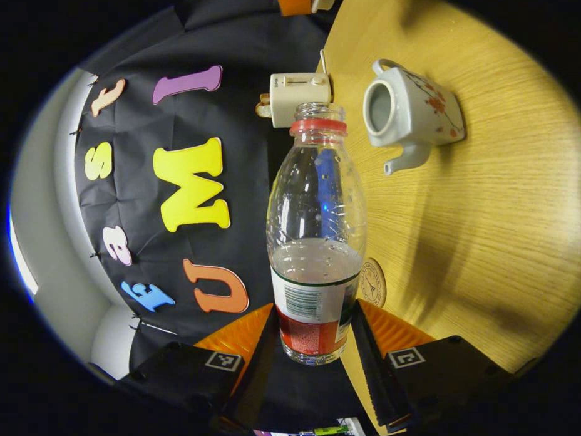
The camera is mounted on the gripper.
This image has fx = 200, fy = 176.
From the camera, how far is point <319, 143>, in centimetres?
Maybe 9.5 centimetres.
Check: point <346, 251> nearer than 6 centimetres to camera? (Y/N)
N.
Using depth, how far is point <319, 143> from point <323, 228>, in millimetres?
Straight line: 49 millimetres.
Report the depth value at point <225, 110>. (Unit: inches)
The depth is 24.1 inches.
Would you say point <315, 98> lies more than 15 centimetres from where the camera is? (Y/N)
Y.
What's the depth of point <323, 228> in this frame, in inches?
I'd estimate 3.6 inches.
